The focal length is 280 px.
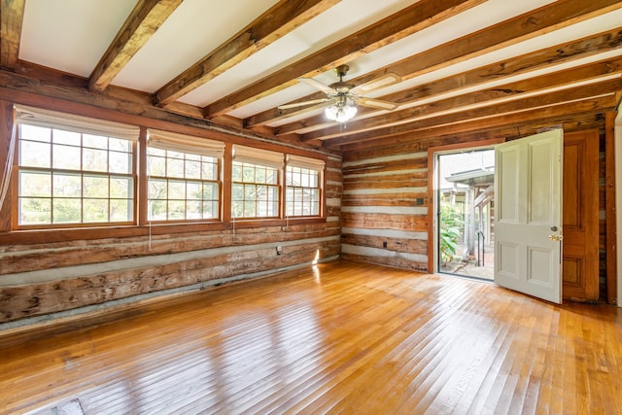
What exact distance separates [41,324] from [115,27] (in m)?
3.11

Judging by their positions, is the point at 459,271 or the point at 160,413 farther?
the point at 459,271

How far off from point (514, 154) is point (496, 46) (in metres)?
2.62

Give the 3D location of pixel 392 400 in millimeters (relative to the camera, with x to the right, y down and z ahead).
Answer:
(556, 1326, 1929)

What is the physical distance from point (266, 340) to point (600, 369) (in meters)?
2.84

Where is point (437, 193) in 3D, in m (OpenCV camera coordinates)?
(2.48, -0.27, 5.51)

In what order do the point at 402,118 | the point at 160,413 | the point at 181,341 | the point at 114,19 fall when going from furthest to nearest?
the point at 402,118, the point at 181,341, the point at 114,19, the point at 160,413

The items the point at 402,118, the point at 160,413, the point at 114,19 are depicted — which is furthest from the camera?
the point at 402,118

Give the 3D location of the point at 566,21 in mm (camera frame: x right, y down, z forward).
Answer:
(1849, -1346, 2039)

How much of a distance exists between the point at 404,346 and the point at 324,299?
1460 millimetres

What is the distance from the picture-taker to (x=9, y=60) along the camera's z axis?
270cm

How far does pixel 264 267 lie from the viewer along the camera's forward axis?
5.19m

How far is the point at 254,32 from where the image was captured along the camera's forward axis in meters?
2.25

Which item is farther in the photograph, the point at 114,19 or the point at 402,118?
the point at 402,118

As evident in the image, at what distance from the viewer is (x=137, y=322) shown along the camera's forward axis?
3182 mm

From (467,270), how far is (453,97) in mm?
4021

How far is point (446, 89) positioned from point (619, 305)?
3.73 m

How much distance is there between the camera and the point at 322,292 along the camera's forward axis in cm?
429

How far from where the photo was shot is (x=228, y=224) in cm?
466

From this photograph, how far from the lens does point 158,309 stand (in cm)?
357

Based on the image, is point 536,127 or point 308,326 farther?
point 536,127

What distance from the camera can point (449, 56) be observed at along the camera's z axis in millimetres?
2582

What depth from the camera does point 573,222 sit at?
4.08 metres
